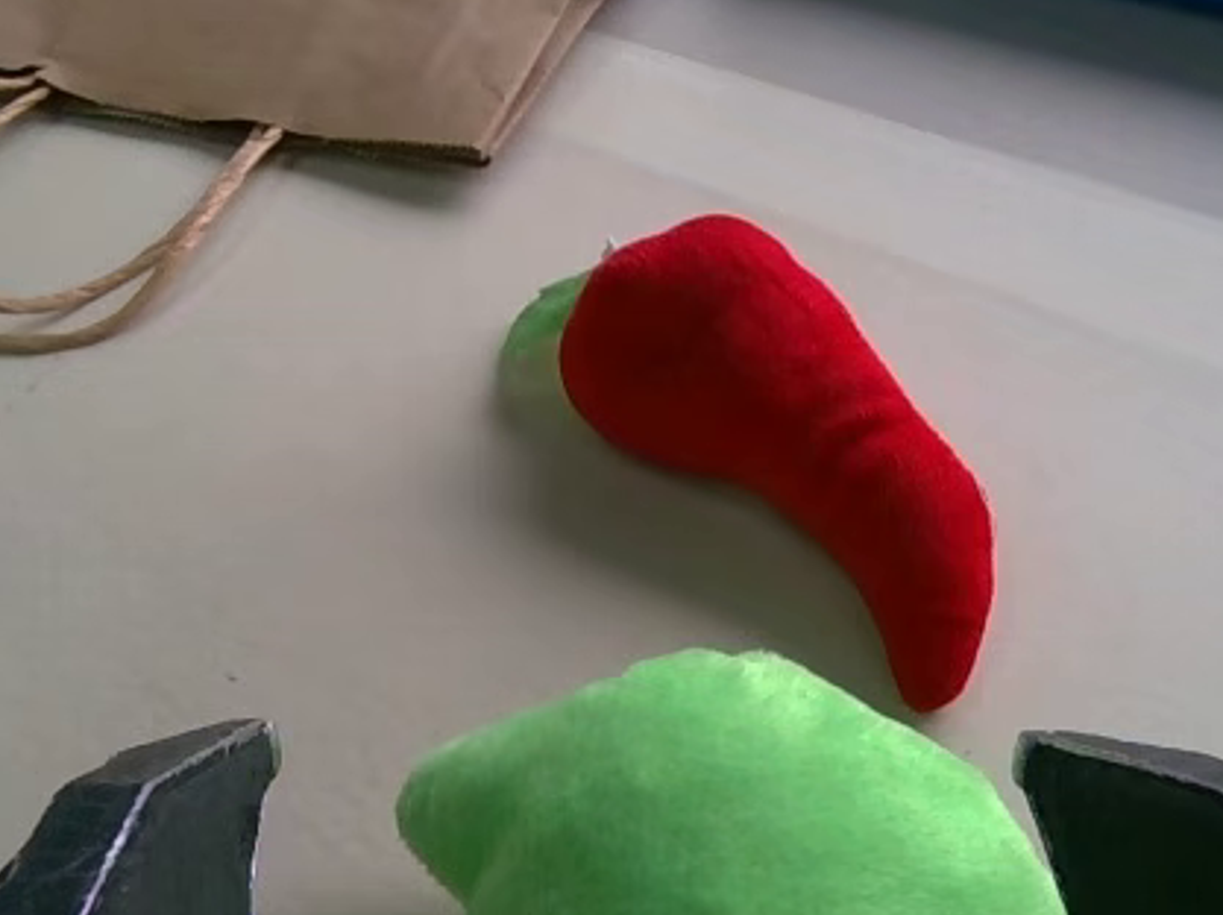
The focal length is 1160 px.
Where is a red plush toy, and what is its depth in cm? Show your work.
Position in the image: (714, 359)
Edges: (604, 259), (987, 610)
Size in the image = sqrt((987 - 604)**2 + (610 - 259)**2) = 520 px
True size ~ 9.8 cm
Depth = focal length * true size / size in the image = 1160 * 9.8 / 520 = 21.9 cm
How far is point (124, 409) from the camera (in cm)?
25.0
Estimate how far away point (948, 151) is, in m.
0.313
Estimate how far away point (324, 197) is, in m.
0.298
